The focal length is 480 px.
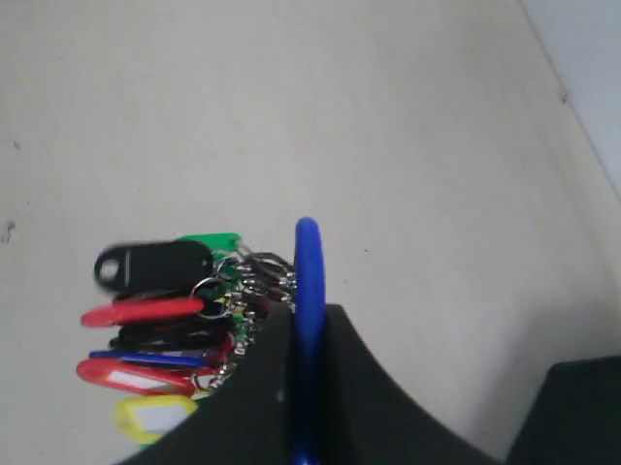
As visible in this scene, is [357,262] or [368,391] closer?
[368,391]

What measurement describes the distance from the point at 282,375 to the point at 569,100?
1.991 ft

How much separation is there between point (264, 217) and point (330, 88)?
0.555ft

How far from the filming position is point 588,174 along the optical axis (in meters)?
0.55

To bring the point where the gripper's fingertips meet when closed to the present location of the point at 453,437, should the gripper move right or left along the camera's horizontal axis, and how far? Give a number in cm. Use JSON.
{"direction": "right", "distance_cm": 2.1}

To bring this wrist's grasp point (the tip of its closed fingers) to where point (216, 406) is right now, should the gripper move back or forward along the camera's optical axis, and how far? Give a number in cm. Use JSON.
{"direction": "back", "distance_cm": 4.7}

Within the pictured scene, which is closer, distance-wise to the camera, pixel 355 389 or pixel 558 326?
pixel 355 389

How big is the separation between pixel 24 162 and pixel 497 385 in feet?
1.63

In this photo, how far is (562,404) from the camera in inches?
17.42

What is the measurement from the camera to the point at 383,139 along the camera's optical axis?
0.53 m

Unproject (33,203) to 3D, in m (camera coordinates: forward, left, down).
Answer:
(0.444, 0.254, -0.009)

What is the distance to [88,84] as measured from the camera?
0.49 m

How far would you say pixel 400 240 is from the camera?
492mm

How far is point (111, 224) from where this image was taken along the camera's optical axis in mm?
450

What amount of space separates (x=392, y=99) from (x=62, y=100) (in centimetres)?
34.5

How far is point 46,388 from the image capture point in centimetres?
39.9

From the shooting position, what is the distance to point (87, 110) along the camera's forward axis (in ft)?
1.58

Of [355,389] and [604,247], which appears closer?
[355,389]

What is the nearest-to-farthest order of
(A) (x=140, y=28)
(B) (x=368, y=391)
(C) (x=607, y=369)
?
(B) (x=368, y=391) → (C) (x=607, y=369) → (A) (x=140, y=28)

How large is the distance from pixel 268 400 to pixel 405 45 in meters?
0.55

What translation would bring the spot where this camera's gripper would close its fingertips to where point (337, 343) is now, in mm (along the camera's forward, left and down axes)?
(-23, -6, -5)

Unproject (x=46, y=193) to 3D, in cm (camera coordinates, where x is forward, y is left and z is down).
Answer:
(44.9, 24.5, -1.9)

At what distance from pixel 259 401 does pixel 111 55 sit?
1.680 feet

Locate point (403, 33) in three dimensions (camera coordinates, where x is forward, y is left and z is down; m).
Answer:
(0.571, -0.111, -0.214)

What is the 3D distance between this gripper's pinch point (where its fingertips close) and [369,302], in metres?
0.36

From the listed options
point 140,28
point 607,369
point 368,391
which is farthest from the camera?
point 140,28

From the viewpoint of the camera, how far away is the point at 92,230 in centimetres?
44.5
